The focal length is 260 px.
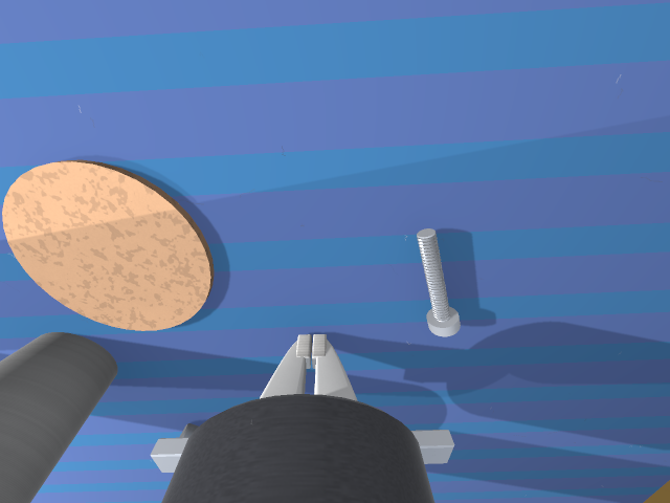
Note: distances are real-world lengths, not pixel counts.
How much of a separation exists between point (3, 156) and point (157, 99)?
69 mm

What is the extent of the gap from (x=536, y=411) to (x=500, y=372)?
0.055m

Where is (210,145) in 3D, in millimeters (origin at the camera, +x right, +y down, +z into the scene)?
(-48, -41, 101)

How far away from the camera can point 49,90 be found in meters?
0.092

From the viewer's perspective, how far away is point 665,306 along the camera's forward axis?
0.457ft

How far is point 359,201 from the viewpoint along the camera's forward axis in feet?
0.366

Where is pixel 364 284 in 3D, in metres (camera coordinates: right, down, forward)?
(0.015, 0.017, 0.132)

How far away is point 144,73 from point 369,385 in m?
0.188

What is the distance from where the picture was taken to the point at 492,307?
0.139 meters

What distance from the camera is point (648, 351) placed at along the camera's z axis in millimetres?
155

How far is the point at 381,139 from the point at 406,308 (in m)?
0.085

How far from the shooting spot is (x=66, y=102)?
0.094 meters

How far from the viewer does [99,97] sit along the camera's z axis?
0.093m

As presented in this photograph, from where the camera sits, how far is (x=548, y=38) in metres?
0.086
